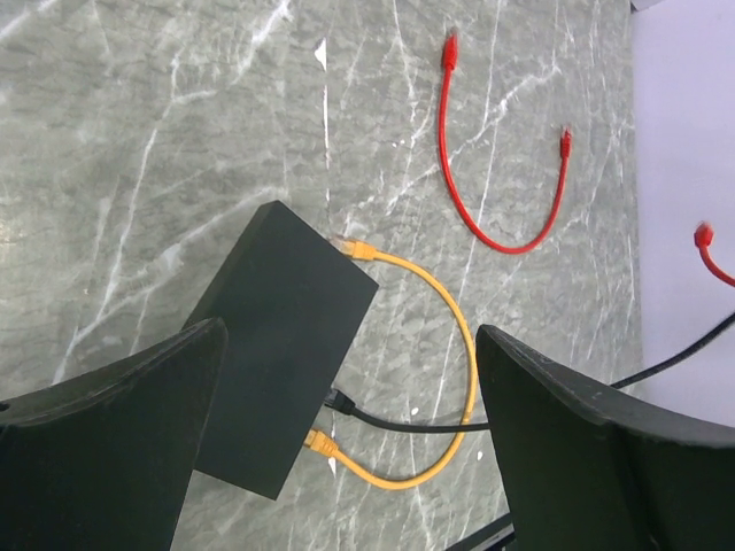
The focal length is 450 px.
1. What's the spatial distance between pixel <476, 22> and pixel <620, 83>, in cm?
They're about 36.1 centimeters apart.
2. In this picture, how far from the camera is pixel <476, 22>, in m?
I'd say 0.454 meters.
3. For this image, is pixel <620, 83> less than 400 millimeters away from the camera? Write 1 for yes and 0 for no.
0
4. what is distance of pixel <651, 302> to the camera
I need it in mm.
Estimated at 728 millimeters.
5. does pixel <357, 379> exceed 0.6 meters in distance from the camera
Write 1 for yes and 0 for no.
0
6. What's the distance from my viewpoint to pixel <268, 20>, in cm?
30.6 centimeters.
